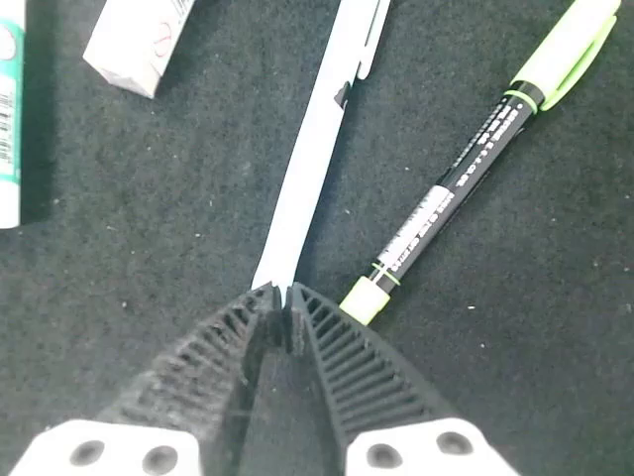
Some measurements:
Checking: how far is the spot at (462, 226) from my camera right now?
13.8 cm
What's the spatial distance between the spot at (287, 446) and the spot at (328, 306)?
5.5 cm
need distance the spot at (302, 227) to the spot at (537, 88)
7.9 cm
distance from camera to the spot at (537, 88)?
13.0 cm
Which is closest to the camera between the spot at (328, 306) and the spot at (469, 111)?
the spot at (328, 306)
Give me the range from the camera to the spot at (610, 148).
13.7 cm
